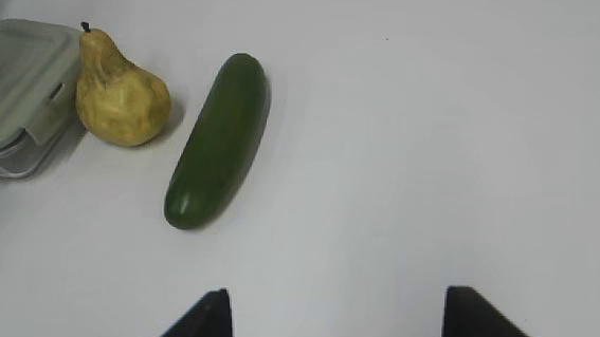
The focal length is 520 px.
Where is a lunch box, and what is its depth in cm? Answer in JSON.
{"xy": [32, 76], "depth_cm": 41.2}
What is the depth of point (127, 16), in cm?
55.9
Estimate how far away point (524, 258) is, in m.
0.397
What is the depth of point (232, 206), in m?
0.424
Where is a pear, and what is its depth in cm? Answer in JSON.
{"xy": [120, 92], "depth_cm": 41.3}
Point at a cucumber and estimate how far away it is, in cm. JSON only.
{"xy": [219, 139], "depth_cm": 41.4}
